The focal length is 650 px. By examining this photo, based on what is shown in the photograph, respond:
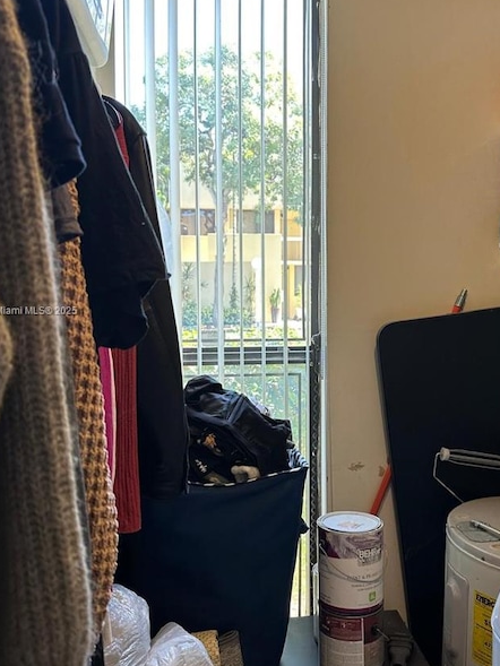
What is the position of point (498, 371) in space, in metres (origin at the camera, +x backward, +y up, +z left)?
(-1.81, -0.11, -0.71)

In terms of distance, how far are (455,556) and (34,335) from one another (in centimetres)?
140

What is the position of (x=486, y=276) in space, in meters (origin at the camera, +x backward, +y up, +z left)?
(-1.85, 0.17, -0.69)

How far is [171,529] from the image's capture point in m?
1.44

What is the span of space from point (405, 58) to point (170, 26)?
658 mm

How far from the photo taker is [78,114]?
0.62m

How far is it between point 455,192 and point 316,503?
0.99 metres

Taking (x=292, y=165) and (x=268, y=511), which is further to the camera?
(x=292, y=165)

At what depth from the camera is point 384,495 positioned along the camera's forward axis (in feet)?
6.02

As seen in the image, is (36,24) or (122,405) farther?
(122,405)

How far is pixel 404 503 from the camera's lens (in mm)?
1802

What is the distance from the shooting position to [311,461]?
1.86 metres

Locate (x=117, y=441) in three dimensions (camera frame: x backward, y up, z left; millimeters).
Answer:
(-1118, -183, 224)

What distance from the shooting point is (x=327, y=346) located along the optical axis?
5.94 ft

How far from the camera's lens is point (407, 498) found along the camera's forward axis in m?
1.80

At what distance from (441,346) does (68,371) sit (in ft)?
4.80

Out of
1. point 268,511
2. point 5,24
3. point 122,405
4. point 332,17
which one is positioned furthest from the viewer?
point 332,17

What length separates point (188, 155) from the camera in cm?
174

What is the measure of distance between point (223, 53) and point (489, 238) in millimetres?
914

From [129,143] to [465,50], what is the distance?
1.17 meters

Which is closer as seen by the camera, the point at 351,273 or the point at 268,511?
the point at 268,511

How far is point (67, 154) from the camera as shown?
1.55 ft

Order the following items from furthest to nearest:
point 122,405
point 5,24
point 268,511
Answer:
point 268,511
point 122,405
point 5,24
